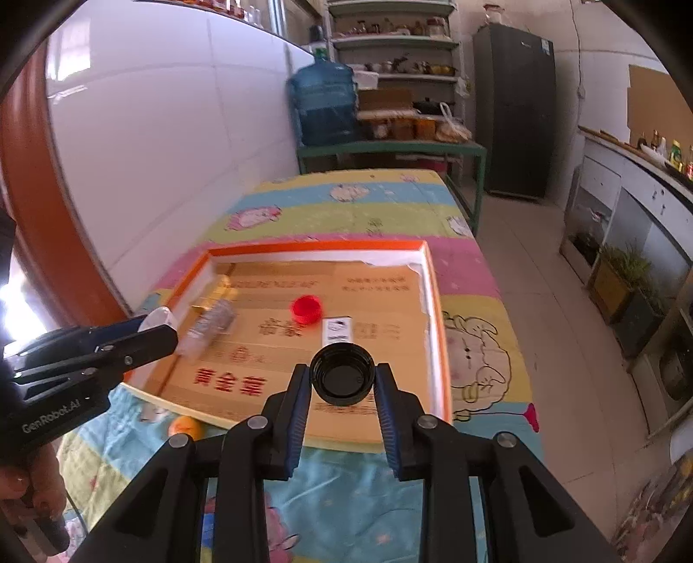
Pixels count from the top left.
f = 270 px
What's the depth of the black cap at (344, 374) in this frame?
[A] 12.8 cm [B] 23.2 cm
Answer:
[A] 12.8 cm
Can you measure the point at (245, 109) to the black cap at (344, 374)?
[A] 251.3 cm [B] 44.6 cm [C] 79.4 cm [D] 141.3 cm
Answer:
[C] 79.4 cm
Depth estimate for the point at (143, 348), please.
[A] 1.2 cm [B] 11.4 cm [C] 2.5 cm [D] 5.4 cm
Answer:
[B] 11.4 cm
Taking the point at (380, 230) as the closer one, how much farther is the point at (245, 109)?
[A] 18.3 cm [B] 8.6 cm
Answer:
[A] 18.3 cm
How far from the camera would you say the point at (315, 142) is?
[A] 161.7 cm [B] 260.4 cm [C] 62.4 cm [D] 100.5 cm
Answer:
[D] 100.5 cm
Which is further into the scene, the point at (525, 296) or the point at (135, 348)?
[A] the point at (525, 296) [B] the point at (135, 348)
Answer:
[A] the point at (525, 296)
